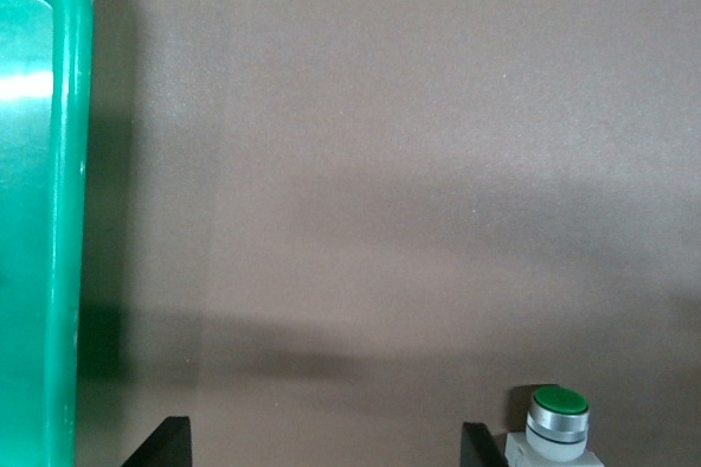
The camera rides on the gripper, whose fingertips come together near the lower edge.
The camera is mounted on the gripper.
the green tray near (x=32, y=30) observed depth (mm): 174
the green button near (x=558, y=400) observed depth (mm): 223
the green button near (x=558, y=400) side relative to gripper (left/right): right
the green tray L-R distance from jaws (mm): left: 113
